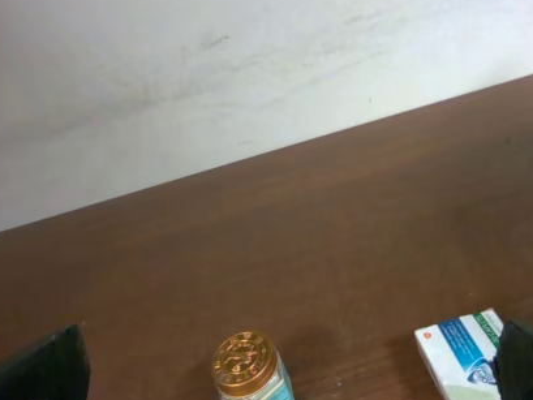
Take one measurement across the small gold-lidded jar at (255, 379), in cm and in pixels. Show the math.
True span ≈ 3.9 cm
Edge pixels: (221, 395), (284, 367)
Span in pixels = sqrt((284 - 221)^2 + (395 - 367)^2) = 69 px
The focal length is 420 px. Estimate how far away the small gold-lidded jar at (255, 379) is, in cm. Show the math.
Depth = focal length * true span / span in pixels = 420 * 3.9 / 69 = 23.7 cm
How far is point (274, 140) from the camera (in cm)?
62.5
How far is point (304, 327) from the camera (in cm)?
32.2
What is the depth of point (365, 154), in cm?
54.2
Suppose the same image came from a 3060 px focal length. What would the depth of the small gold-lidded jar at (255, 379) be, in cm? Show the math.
Depth = focal length * true span / span in pixels = 3060 * 3.9 / 69 = 173.0 cm
